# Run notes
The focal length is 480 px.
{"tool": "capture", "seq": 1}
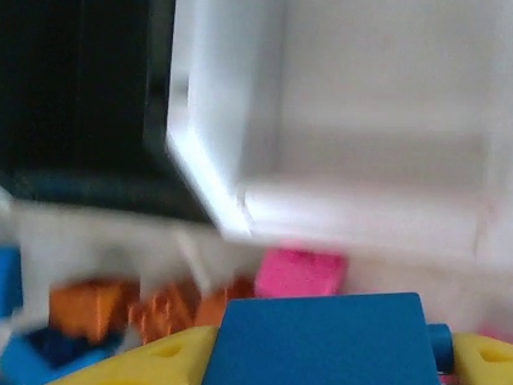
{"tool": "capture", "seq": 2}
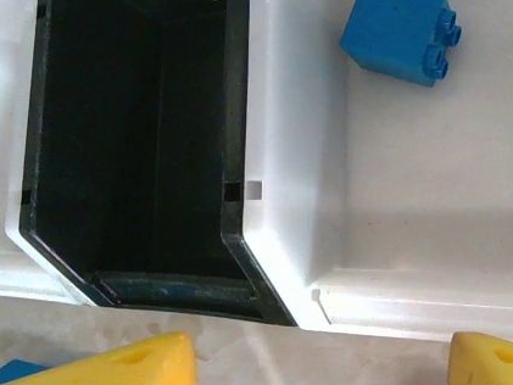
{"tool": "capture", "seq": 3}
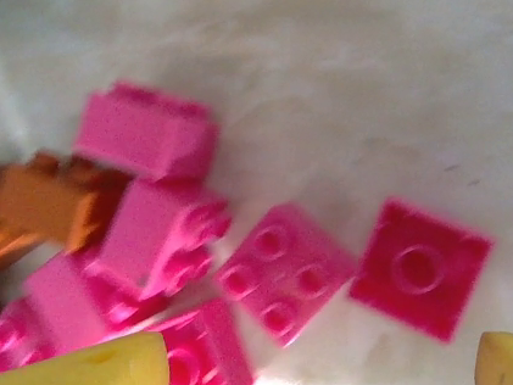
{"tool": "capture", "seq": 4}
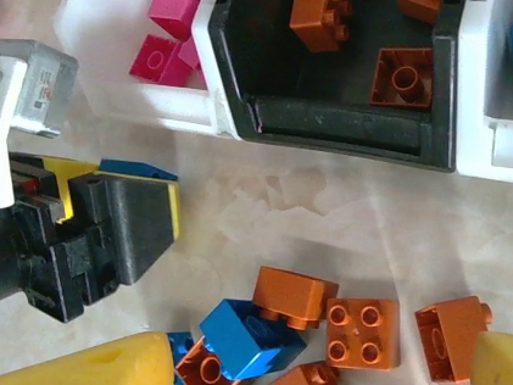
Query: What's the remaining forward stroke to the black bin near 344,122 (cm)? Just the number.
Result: 15.3
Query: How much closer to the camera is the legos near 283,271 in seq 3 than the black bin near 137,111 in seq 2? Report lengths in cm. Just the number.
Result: 13.1
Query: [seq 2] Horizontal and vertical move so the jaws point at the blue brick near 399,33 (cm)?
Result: right 3.3 / up 3.9
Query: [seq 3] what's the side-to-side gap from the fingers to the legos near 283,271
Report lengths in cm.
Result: left 1.1
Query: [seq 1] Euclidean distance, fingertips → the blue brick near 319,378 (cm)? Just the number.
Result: 1.6
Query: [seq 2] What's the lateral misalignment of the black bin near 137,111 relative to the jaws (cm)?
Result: left 10.4
